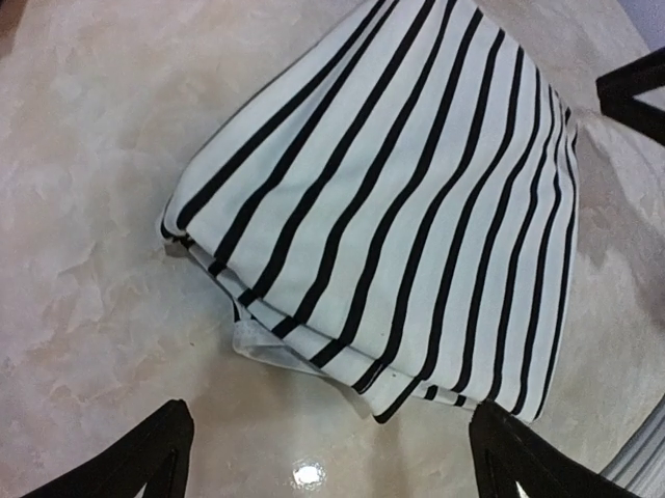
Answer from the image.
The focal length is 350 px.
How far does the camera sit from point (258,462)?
5.5in
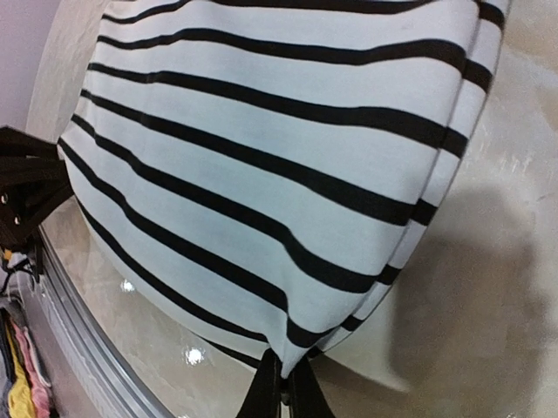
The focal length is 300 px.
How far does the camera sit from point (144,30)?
5.1in
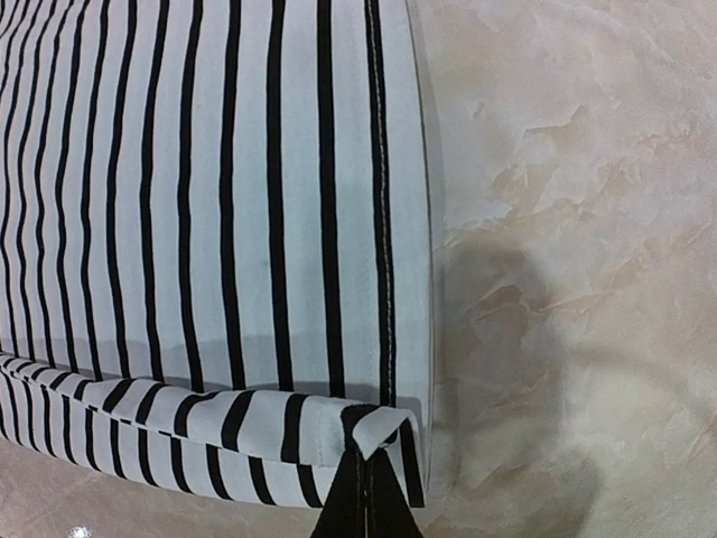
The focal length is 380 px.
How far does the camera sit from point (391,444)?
4.6in
